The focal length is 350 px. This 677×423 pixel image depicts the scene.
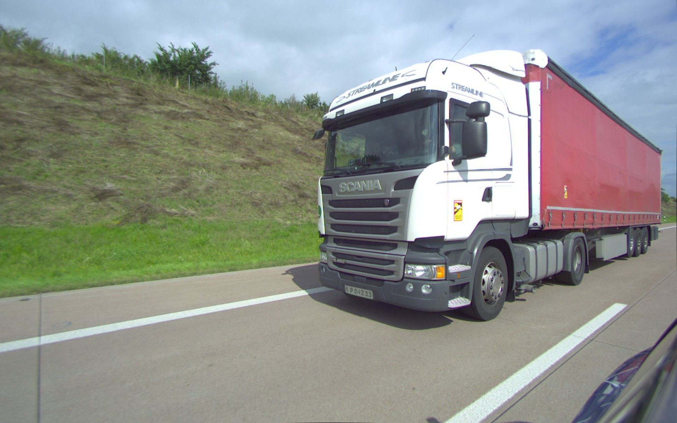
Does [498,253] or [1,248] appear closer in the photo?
[498,253]

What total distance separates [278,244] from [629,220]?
11.1 m

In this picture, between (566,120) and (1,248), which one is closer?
(566,120)

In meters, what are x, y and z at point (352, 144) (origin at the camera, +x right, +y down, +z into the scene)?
(0.31, -1.04, 5.98)

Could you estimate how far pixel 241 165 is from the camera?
17829 mm

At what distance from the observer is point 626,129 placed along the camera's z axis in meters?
9.91

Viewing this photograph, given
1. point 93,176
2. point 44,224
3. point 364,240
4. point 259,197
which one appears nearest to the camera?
point 364,240

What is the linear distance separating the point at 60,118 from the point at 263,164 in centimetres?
894

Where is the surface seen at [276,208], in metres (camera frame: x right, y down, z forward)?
(-2.57, 0.07, 15.82)

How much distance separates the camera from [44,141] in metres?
13.2

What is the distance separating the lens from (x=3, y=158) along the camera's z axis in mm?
11593

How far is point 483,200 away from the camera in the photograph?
4596 mm

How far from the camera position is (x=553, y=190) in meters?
6.08

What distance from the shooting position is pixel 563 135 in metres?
6.40

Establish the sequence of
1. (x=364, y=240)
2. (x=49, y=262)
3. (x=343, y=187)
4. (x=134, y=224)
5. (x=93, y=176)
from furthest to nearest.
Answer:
(x=93, y=176)
(x=134, y=224)
(x=49, y=262)
(x=343, y=187)
(x=364, y=240)

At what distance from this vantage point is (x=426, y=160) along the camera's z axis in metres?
4.63

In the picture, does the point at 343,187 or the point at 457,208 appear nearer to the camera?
the point at 457,208

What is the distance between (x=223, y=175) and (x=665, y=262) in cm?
1637

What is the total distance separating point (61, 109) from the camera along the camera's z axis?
15.6 meters

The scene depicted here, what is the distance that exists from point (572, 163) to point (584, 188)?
932 millimetres

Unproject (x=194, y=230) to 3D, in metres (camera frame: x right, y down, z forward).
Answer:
(-4.96, 0.78, 12.45)

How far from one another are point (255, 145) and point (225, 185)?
19.0ft

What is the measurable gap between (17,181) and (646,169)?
67.4ft
